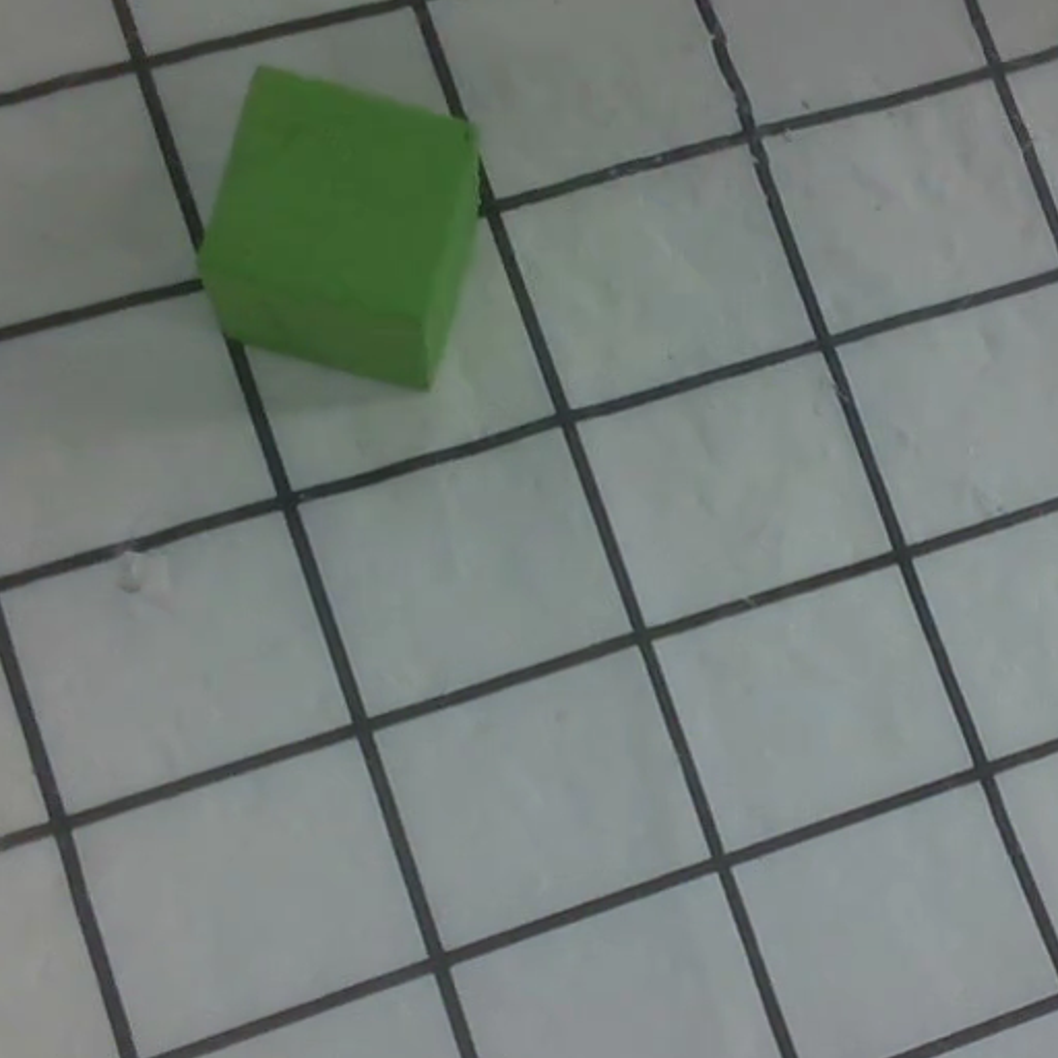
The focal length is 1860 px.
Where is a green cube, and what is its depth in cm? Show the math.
Pixel: (337, 224)
Edge pixels: (307, 360), (381, 94)
Size in the image = √((381 - 307)² + (360 - 94)²) = 276 px
Actual size ≈ 4.6 cm
Depth = focal length × actual size / size in the image = 1860 × 4.6 / 276 = 31.0 cm
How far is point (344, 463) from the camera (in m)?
0.315
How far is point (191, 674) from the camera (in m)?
0.304
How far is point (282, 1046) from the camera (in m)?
0.294
